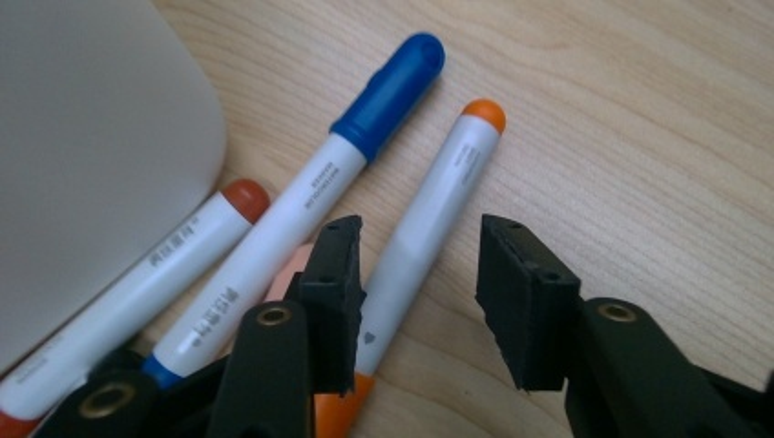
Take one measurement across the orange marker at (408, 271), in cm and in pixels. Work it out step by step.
Actual span ≈ 1.3 cm
Edges: (382, 257), (424, 279)
Apparent span = √((424 - 382)² + (279 - 257)²) = 47 px
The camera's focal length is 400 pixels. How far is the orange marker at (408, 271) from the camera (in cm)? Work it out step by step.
Depth = focal length × actual span / apparent span = 400 × 1.3 / 47 = 11.1 cm
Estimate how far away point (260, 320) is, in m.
0.067
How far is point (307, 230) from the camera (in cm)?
11.9
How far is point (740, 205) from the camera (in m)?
0.120
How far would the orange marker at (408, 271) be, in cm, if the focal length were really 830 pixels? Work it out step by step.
Depth = focal length × actual span / apparent span = 830 × 1.3 / 47 = 23.0 cm
